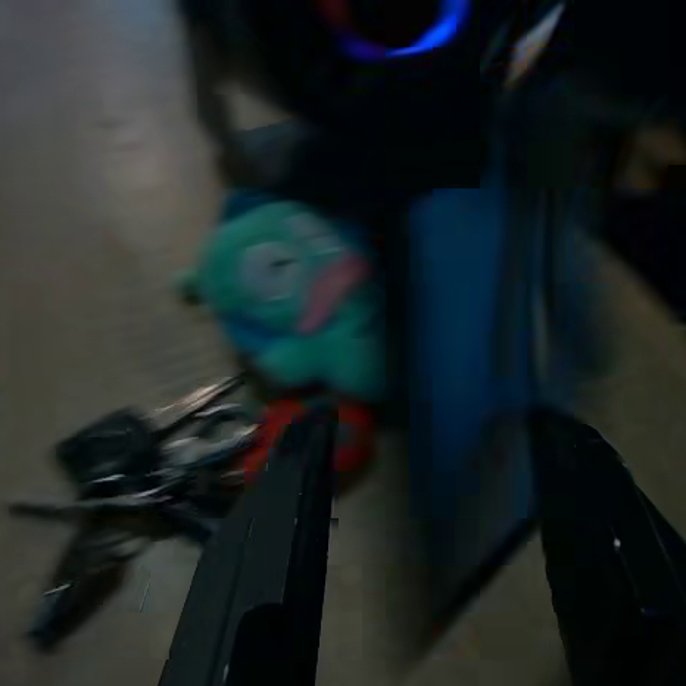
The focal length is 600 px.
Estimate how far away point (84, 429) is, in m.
0.23
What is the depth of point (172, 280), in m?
0.29
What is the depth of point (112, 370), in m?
0.26
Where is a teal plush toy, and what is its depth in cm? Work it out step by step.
Pixel: (283, 273)
Endpoints: (204, 245), (382, 347)
Apparent span = sqrt((382 - 204)**2 + (347 - 245)**2) = 205 px
Actual span ~ 8.4 cm
Depth = focal length * actual span / apparent span = 600 * 8.4 / 205 = 24.6 cm
